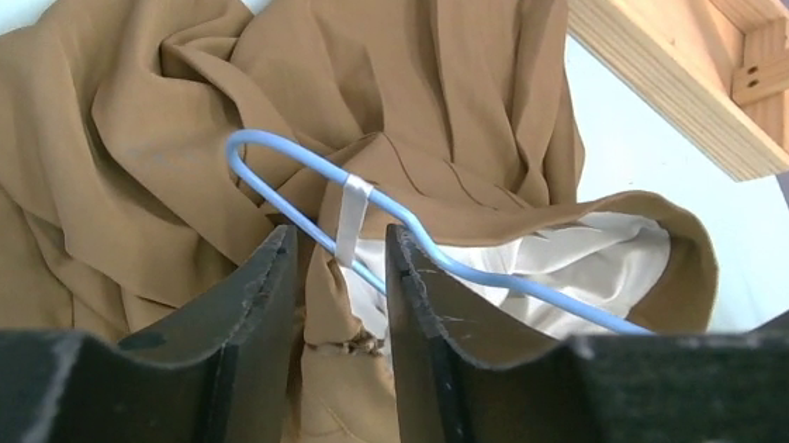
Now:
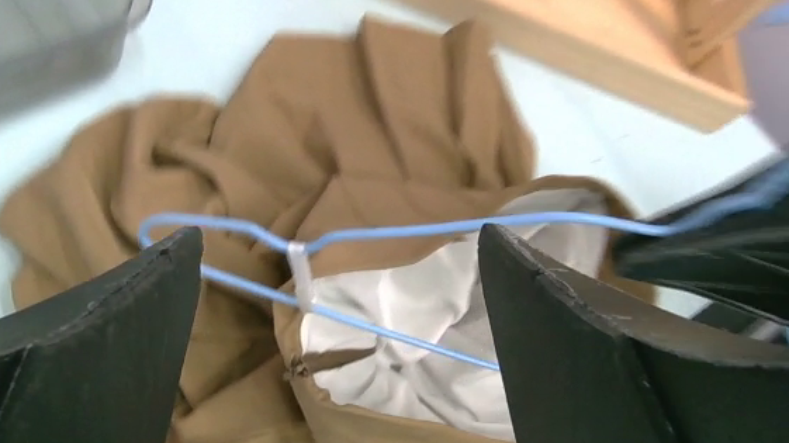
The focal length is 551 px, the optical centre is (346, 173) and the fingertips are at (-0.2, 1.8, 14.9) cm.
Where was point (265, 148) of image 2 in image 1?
[297, 80]
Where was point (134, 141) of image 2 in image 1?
[138, 28]
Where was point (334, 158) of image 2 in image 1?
[377, 112]
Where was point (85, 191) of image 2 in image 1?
[63, 80]
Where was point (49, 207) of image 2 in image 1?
[9, 88]
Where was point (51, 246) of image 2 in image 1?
[2, 141]
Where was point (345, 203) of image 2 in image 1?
[397, 164]
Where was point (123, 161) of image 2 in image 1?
[120, 51]
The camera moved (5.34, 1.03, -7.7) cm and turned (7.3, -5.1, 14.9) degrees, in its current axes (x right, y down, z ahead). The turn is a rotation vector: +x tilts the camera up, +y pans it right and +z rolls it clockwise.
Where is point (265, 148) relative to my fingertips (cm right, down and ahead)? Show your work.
Match in image 1: (297, 80)
Lens distortion: small
With the camera's turn undone = (297, 80) rotated by (-7.3, 5.1, -14.9) degrees = (333, 160)
Shift in x = 333 - 265 = 68 px
Pixels from centre = 333 - 346 = -13 px
Depth = (focal length * move right - pixels from centre * move ahead) / shift = (551 * 5.34 - (-13) * (-7.7)) / 68 = (2942.34 - 100.1) / 68 = 2842.24 / 68 = 41.8 cm
Right of the camera = (x - centre x) * depth / focal length = (265 - 346) * 41.8 / 551 = -6.1 cm
Down from the camera = (y - centre y) * depth / focal length = (148 - 173) * 41.8 / 551 = -1.9 cm
From the fingertips = (right, down, depth) - fingertips = (-6.1, -1.9, 41.8) - (-0.2, 1.8, 14.9) = (-5.9, -3.7, 26.9) cm
If I closed now, would that point be between the fingertips? no
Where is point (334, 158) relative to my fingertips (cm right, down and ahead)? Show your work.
Match in image 1: (377, 112)
Lens distortion: small
With the camera's turn undone = (377, 112) rotated by (-7.3, 5.1, -14.9) degrees = (418, 169)
Shift in x = 418 - 334 = 84 px
Pixels from centre = 418 - 346 = 72 px
Depth = (focal length * move right - pixels from centre * move ahead) / shift = (551 * 5.34 - 72 * (-7.7)) / 84 = (2942.34 - (-554.4)) / 84 = 3496.74 / 84 = 41.6 cm
Right of the camera = (x - centre x) * depth / focal length = (334 - 346) * 41.6 / 551 = -0.9 cm
Down from the camera = (y - centre y) * depth / focal length = (158 - 173) * 41.6 / 551 = -1.1 cm
From the fingertips = (right, down, depth) - fingertips = (-0.9, -1.1, 41.6) - (-0.2, 1.8, 14.9) = (-0.7, -2.9, 26.7) cm
If I closed now, would that point be between the fingertips? no
